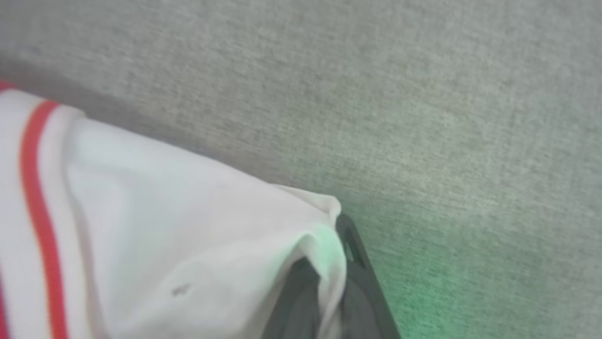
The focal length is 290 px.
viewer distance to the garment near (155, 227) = 0.085 metres
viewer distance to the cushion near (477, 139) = 0.100 metres
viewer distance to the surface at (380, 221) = 0.098 metres
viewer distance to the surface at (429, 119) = 0.100 metres
